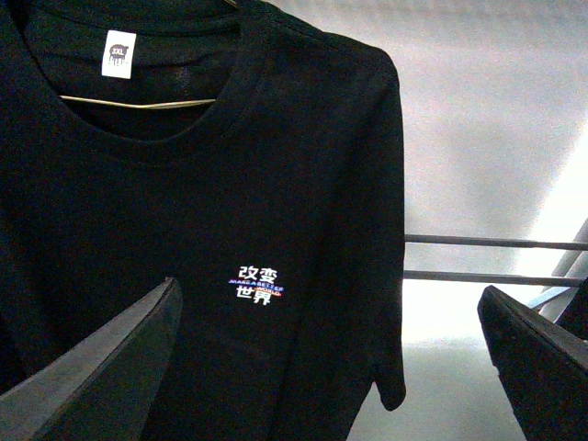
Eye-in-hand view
Of the point at (171, 21) and the point at (317, 315), the one sitting further away is the point at (317, 315).
The camera sees the black T-shirt seen at (185, 203) at a depth of 28 cm.
The point at (315, 105) is at a depth of 25 cm.
